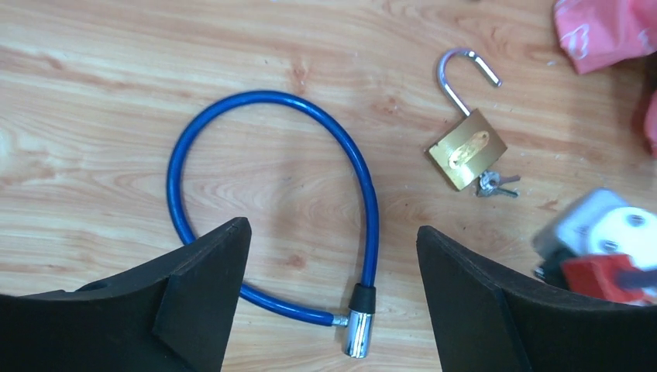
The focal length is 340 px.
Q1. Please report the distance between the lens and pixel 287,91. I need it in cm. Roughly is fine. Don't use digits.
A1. thirty-one centimetres

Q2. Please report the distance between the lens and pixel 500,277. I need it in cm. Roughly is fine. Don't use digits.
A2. nine centimetres

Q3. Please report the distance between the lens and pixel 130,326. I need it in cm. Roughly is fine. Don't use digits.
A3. six centimetres

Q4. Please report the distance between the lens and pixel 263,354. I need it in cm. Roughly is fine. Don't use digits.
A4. thirty centimetres

